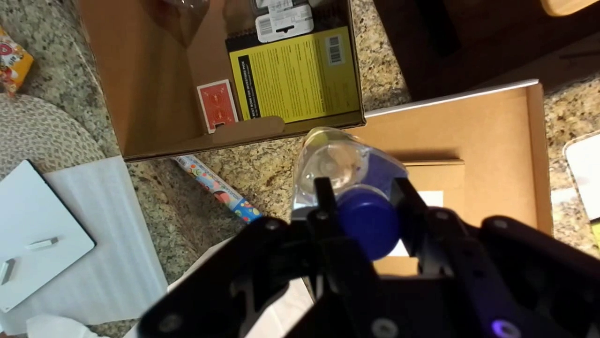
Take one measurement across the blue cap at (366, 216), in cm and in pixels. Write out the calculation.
Real size ≈ 3.1 cm
Opposite edges: (345, 193), (394, 247)
Size in pixels = √((394 - 345)² + (247 - 193)²) = 73 px
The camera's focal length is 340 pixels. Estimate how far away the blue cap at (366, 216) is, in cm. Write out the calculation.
Depth = focal length × real size / size in pixels = 340 × 3.1 / 73 = 14.4 cm
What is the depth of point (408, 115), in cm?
61.2
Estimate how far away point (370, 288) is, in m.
0.082
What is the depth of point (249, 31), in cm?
61.4
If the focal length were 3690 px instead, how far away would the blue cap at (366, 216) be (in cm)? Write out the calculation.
Depth = focal length × real size / size in pixels = 3690 × 3.1 / 73 = 156.7 cm
